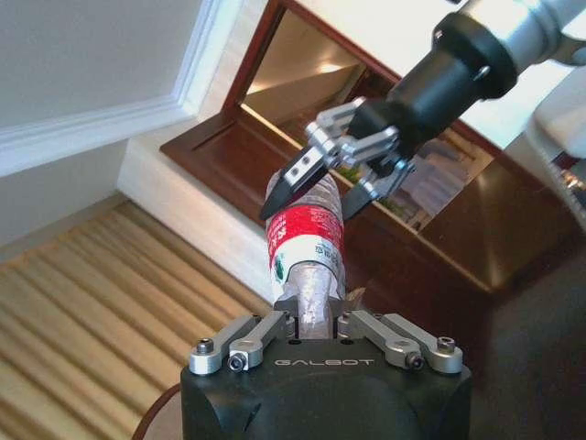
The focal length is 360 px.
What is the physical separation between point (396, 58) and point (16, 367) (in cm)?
256.9

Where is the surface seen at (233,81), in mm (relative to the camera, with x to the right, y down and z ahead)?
(-450, -1063, 2680)

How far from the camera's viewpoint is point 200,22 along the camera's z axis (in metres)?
2.514

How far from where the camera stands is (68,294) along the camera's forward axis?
2.279 meters

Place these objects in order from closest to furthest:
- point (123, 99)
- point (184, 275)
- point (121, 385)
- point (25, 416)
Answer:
point (25, 416)
point (121, 385)
point (123, 99)
point (184, 275)

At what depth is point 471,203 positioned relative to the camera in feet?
2.079

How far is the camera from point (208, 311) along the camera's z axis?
2.697m

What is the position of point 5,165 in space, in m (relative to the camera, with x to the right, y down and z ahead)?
(-1.373, -0.275, 1.694)

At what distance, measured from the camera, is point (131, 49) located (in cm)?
215.8

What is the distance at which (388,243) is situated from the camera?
2458 millimetres

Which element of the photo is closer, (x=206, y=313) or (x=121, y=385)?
(x=121, y=385)

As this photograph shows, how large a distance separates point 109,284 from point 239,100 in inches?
64.74

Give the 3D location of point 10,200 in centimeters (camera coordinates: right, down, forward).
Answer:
(-142.7, -11.6, 179.4)

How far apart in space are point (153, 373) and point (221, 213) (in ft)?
3.523

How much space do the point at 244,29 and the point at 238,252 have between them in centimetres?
154.9

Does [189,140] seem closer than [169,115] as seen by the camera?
Yes

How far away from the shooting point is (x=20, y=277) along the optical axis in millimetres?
2208

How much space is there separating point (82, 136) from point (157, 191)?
0.538 metres

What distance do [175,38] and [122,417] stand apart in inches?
93.47

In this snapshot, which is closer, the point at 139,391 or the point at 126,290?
the point at 139,391

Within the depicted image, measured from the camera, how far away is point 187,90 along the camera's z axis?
284.8 cm

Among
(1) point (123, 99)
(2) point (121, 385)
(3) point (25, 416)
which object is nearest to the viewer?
(3) point (25, 416)

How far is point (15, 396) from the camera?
70.45 inches
